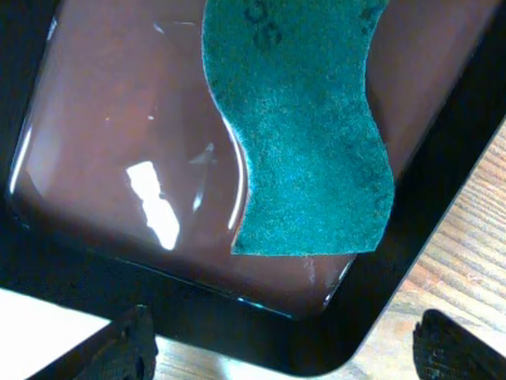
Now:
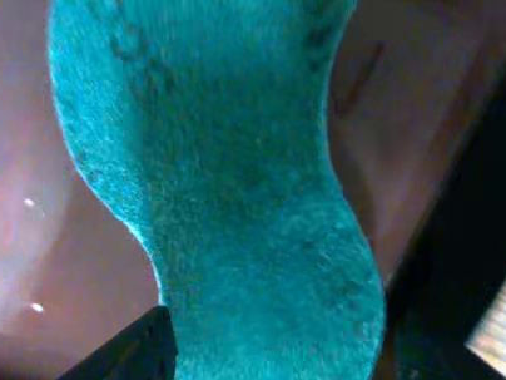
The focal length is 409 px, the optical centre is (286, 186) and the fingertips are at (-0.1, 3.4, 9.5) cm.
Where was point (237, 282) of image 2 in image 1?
[306, 167]
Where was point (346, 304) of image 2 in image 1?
[370, 187]
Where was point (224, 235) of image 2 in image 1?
[302, 135]
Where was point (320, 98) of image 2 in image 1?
[365, 51]
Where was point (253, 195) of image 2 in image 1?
[320, 111]
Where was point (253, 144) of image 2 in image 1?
[324, 79]
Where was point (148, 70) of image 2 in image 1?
[266, 29]
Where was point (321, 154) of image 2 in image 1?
[361, 88]
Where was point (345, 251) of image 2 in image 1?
[371, 152]
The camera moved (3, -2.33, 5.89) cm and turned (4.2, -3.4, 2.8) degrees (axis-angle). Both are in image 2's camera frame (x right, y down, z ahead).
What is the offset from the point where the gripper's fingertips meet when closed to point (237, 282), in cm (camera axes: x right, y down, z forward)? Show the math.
In image 1: (306, 167)
Lens distortion: small
Corrected for the turn = (306, 167) rotated by (-4.2, 3.4, -2.8) degrees = (330, 195)
Parallax in x = 330 − 237 = 93 px
Pixels from centre = 330 − 286 = 44 px
Depth = (focal length × move right − pixels from centre × move ahead) / parallax = (409 × 3 − 44 × 5.89) / 93 = (1227 − 259.16) / 93 = 967.84 / 93 = 10.4 cm
Right of the camera = (x − centre x) × depth / focal length = (237 − 286) × 10.4 / 409 = -1.2 cm
Down from the camera = (y − centre y) × depth / focal length = (282 − 186) × 10.4 / 409 = 2.4 cm
Offset = (right, down, depth) − fingertips = (-1.2, 2.4, 10.4) − (-0.1, 3.4, 9.5) = (-1.1, -1.0, 0.9) cm
Between the fingers? maybe
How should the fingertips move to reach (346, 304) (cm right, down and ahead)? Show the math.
In image 1: (370, 187)
Lens distortion: small
Corrected for the turn = (370, 187) rotated by (-4.2, 3.4, -2.8) degrees = (397, 212)
Parallax in y = 212 − 304 = -92 px
Pixels from centre = 212 − 186 = 26 px
Depth = (focal length × move down − pixels from centre × move ahead) / parallax = (409 × (-2.33) − 26 × 5.89) / (-92) = (-952.97 − 153.14) / (-92) = -1106.11 / (-92) = 12.0 cm
Right of the camera = (x − centre x) × depth / focal length = (346 − 286) × 12.0 / 409 = 1.8 cm
Down from the camera = (y − centre y) × depth / focal length = (304 − 186) × 12.0 / 409 = 3.5 cm
Offset = (right, down, depth) − fingertips = (1.8, 3.5, 12.0) − (-0.1, 3.4, 9.5) = (1.9, 0.1, 2.5) cm
Between the fingers? no
